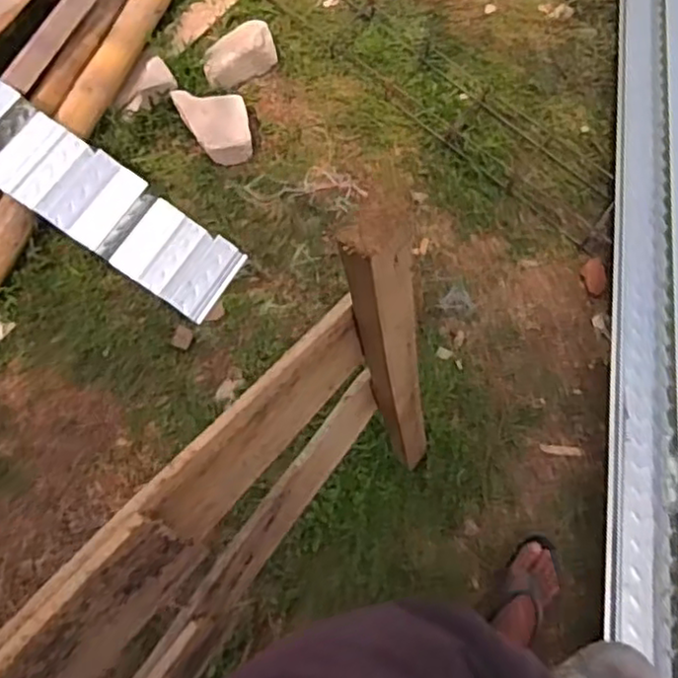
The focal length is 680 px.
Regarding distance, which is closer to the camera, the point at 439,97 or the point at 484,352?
the point at 484,352

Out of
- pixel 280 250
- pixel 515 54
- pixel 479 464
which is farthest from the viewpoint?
pixel 515 54

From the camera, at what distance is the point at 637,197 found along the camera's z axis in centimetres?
152.4

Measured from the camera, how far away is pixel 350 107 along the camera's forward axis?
5.554 feet

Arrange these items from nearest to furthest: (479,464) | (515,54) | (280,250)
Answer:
(479,464) < (280,250) < (515,54)

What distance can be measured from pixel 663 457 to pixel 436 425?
422 mm

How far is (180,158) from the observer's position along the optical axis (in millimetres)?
1643

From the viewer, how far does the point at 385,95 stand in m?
1.697

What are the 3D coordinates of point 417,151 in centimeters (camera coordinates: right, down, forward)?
(19.9, -47.3, 164.2)

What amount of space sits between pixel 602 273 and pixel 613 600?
64.5 centimetres

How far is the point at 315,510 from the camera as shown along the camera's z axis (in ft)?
4.498

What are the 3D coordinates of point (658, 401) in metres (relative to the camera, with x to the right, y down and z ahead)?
(0.615, 0.109, 1.341)

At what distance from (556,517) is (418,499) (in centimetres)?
26.3

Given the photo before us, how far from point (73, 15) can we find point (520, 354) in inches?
52.89

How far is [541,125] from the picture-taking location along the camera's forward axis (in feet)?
5.433

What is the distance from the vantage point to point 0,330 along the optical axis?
4.954 ft

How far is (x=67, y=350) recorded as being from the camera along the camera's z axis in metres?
1.505

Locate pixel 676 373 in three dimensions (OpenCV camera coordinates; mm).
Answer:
(644, 56, 1320)

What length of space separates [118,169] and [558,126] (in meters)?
1.080

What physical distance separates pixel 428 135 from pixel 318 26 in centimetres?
45.5

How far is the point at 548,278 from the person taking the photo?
60.53 inches

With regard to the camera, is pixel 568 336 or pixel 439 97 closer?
pixel 568 336

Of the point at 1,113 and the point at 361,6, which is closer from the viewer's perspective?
the point at 1,113
